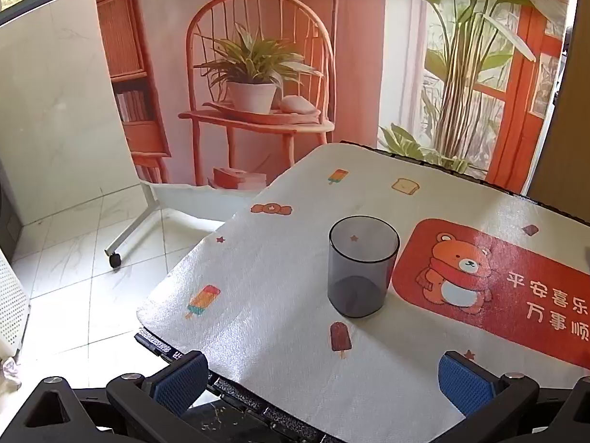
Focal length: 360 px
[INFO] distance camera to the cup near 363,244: 14 in
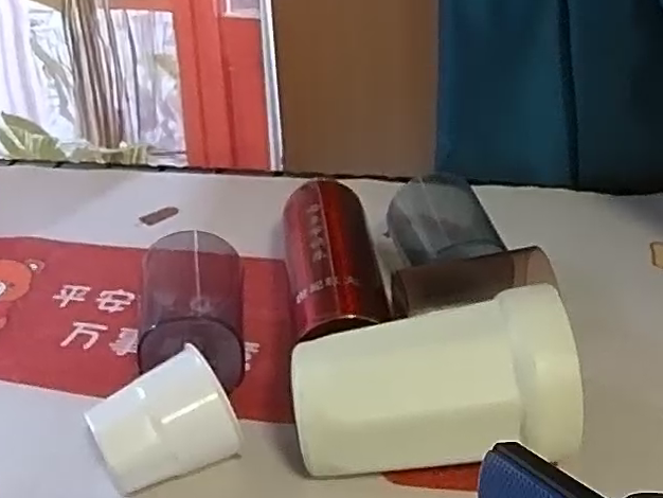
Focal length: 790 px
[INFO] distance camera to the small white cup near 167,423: 15 in
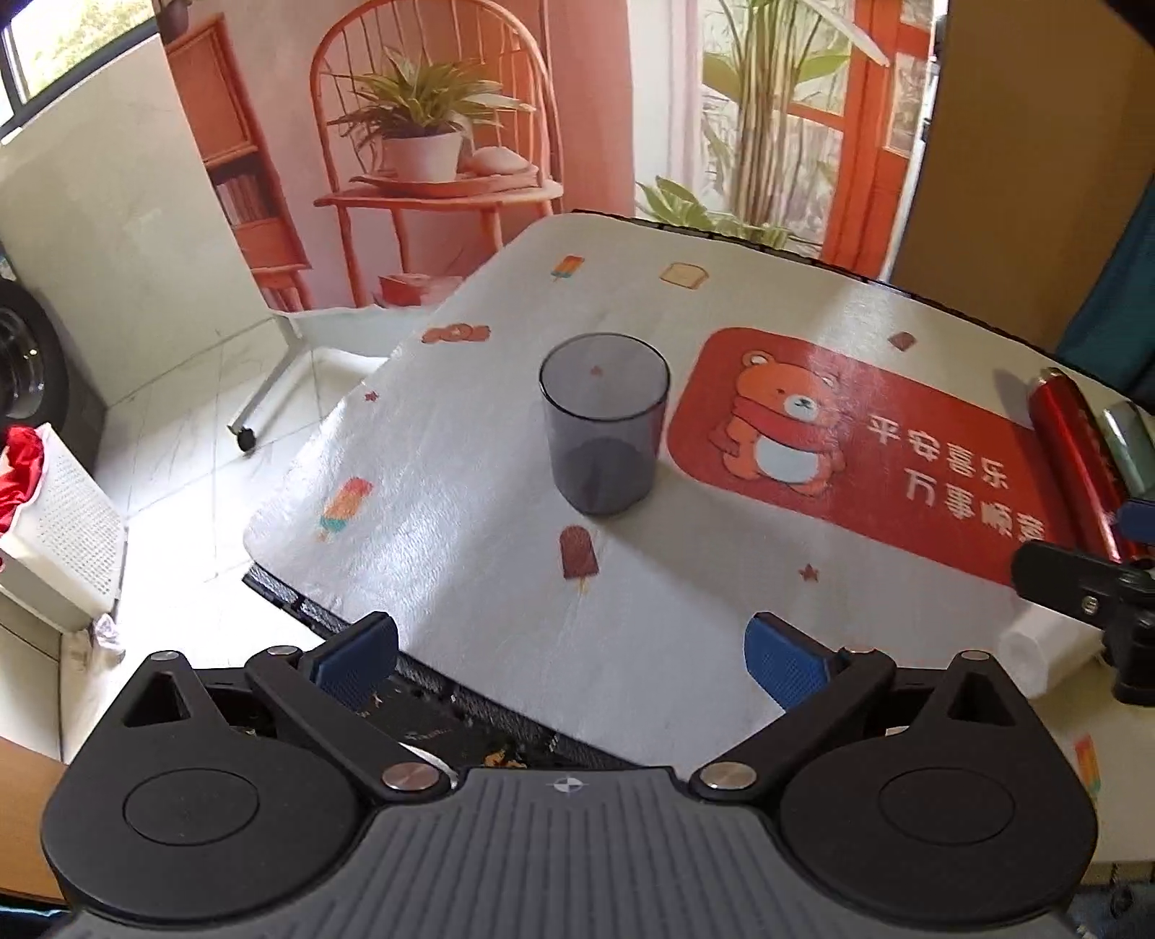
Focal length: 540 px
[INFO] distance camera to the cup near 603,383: 11 in
